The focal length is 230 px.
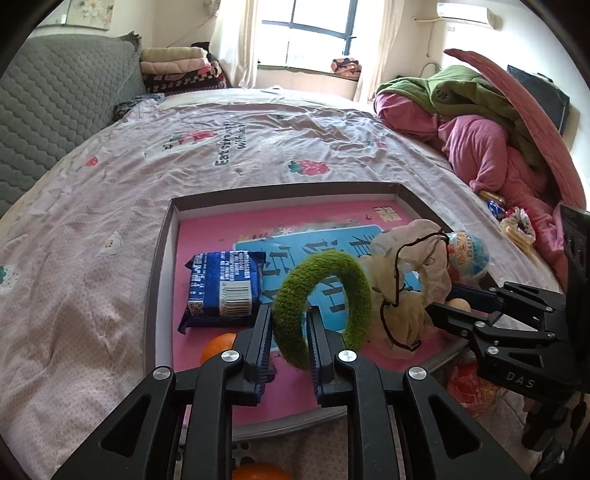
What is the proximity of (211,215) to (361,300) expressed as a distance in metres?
0.188

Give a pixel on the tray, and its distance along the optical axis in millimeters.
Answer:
(280, 192), 256 millimeters

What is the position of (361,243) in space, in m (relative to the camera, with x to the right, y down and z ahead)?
(0.074, -0.010, 0.233)

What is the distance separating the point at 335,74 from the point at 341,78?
111mm

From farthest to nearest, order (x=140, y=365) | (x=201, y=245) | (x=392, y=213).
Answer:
(x=392, y=213) → (x=201, y=245) → (x=140, y=365)

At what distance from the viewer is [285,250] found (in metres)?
0.217

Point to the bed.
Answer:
(92, 259)

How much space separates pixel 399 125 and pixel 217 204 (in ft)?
2.702

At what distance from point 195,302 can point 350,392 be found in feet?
0.371

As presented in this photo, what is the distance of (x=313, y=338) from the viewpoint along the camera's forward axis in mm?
90

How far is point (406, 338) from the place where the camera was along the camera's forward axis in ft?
0.446

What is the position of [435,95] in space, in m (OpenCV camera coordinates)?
(0.537, -0.588, 0.566)

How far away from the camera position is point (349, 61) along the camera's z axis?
1.996m

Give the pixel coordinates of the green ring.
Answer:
[354,292]

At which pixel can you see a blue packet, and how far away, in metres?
[225, 284], 0.152 metres

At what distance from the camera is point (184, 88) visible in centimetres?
121.0

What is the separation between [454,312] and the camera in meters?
0.128

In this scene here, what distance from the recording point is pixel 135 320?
146mm

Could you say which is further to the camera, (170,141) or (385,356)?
(170,141)

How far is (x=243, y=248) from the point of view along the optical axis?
21.4 centimetres

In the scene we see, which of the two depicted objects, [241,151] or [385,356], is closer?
[385,356]
